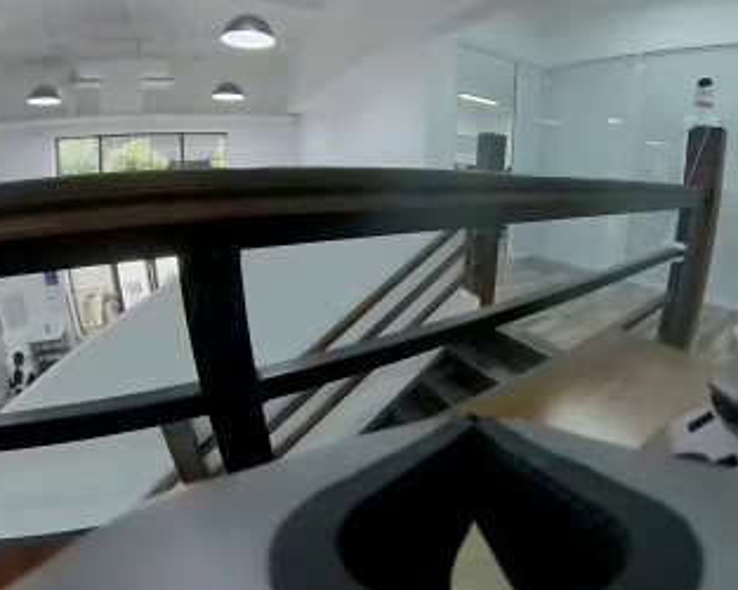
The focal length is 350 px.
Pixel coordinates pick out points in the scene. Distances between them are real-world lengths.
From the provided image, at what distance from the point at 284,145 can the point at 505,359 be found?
5.813 meters

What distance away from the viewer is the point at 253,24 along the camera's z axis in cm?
287.3

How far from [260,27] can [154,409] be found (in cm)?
376.5

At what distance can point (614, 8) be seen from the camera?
2.335 metres

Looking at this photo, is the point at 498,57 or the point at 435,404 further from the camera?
the point at 498,57

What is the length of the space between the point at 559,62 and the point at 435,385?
3.782m

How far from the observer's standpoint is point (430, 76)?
2.909m

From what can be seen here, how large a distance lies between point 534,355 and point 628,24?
344.1 cm

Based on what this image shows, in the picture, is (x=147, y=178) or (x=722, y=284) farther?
(x=722, y=284)

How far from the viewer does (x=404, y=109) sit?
3.263 metres

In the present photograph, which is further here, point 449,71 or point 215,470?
point 449,71

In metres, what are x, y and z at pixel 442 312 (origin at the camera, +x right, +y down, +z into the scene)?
(0.512, 0.132, 2.505)

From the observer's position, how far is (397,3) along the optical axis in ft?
8.762

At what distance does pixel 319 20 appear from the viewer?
443.6 centimetres

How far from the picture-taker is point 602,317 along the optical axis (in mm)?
2462

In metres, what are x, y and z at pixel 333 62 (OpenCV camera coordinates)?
(-0.594, -2.998, 4.152)

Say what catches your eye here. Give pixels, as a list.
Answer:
- pot (486,581)

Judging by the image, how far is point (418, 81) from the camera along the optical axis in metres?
2.967
